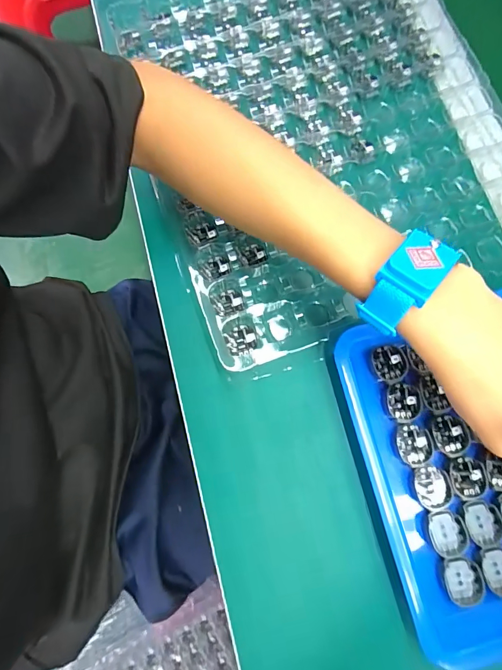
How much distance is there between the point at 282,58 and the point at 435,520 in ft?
1.334

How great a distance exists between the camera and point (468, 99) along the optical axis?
1.102ft

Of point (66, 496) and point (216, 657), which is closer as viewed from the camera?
point (66, 496)

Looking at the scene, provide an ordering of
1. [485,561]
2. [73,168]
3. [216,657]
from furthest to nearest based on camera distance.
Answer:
[216,657] > [485,561] > [73,168]

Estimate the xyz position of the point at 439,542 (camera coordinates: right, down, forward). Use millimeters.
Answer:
(129, 140, 269)

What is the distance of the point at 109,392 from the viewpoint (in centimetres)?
39.4

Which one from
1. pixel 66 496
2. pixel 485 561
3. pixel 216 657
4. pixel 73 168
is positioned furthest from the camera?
pixel 216 657

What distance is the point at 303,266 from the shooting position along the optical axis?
314 mm

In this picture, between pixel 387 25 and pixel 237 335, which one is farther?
pixel 387 25

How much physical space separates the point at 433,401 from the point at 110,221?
10.41 inches

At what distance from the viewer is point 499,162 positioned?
1.056 feet

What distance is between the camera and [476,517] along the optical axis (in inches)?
10.68

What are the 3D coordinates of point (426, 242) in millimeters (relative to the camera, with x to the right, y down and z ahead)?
(87, -47, 188)

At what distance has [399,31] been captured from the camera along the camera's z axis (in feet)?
1.147

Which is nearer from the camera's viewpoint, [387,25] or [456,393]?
[456,393]

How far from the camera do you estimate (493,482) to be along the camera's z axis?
0.273 m

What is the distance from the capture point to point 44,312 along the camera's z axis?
15.38 inches

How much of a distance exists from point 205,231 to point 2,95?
6.56 inches

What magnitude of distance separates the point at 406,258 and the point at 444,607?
23.3 cm

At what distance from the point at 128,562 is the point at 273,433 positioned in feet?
0.623

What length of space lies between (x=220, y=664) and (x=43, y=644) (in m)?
0.395

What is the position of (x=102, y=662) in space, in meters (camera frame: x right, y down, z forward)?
(-0.232, 0.509, 0.646)

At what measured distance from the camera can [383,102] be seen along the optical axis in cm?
34.6
